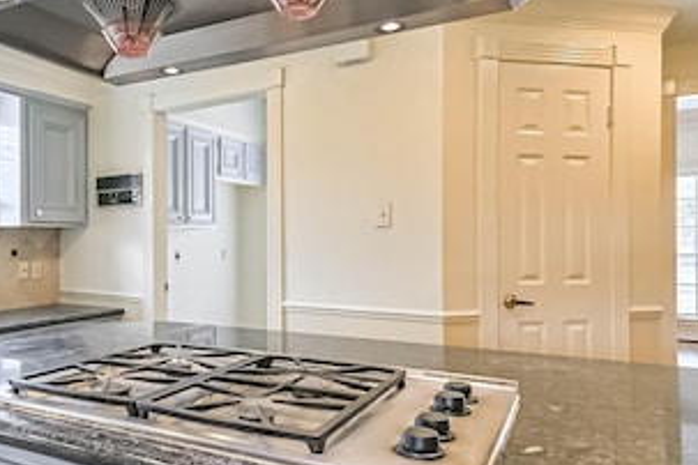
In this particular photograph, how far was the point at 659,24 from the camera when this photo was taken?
138 inches

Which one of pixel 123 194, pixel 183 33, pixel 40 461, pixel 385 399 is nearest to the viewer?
pixel 40 461

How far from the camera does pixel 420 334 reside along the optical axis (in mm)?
3093

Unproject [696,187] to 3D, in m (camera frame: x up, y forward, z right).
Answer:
(0.54, 8.53, 3.95)

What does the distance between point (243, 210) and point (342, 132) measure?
251 centimetres

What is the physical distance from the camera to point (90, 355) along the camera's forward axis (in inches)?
59.0

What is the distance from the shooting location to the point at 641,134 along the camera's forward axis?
3.52 m

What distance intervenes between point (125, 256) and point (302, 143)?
1.36 meters

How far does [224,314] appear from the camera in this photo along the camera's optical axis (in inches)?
200

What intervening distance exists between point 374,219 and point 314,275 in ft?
1.39

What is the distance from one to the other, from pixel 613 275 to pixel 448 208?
3.20 feet

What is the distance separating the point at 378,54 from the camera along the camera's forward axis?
319 centimetres

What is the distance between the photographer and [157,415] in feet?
3.27

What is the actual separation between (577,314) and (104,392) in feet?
9.11

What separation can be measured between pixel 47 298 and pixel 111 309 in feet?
2.07

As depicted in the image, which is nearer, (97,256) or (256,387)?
(256,387)

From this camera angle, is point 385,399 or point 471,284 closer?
point 385,399

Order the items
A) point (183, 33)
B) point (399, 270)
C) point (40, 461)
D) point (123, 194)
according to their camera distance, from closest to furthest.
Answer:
point (40, 461) < point (183, 33) < point (399, 270) < point (123, 194)

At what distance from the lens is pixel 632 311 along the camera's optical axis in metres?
3.53

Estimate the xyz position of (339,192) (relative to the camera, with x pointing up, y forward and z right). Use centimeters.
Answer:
(20, 323, -7)

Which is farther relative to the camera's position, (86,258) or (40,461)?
(86,258)

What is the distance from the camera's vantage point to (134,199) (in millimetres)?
3676

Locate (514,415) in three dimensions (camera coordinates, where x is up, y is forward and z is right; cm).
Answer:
(-32, 118, 27)
